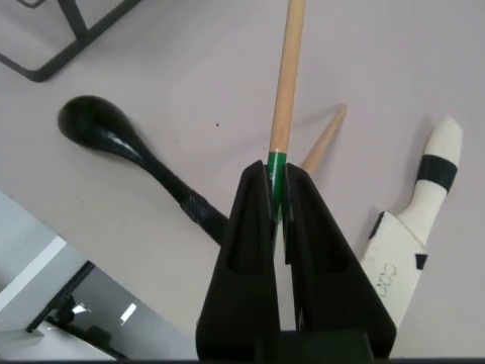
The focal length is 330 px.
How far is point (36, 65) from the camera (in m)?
0.259
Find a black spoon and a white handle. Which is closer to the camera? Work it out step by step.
Black spoon: at (95, 125), depth ≈ 22.8 cm
White handle: at (441, 157), depth ≈ 28.8 cm
Comparison: 22.8 < 28.8
Closer to the camera: black spoon
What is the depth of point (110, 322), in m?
0.840
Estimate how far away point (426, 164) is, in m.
0.284
